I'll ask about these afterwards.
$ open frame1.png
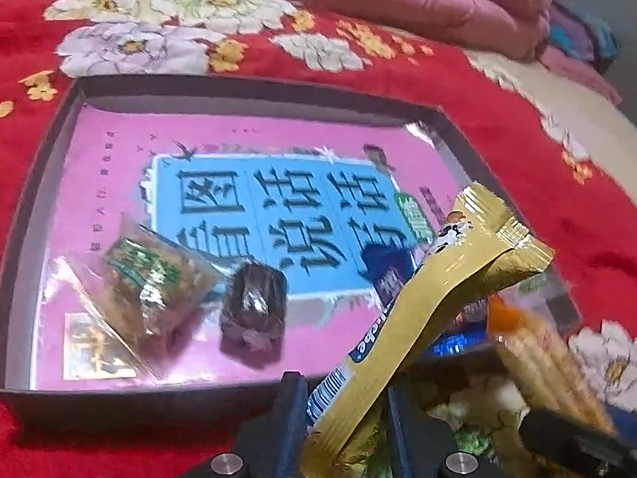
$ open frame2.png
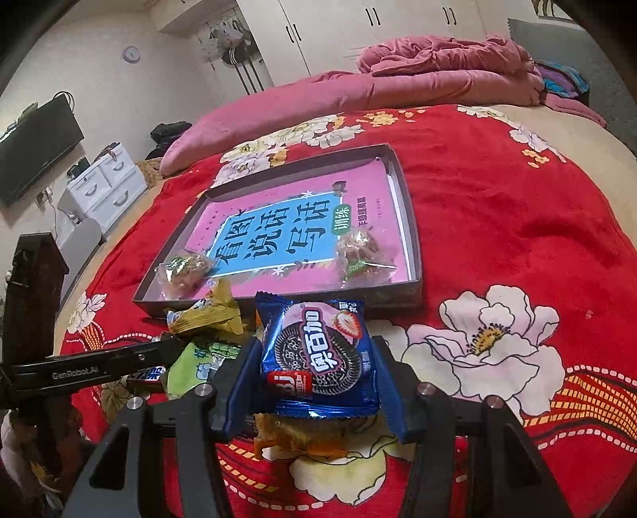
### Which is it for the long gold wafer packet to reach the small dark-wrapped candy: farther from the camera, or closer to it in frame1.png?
farther

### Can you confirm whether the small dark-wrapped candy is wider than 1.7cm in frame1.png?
yes

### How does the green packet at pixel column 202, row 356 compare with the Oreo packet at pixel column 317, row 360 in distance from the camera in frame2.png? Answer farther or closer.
farther

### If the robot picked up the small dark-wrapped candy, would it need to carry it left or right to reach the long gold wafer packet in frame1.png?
right

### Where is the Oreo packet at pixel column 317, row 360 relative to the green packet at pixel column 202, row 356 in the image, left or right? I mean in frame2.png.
right

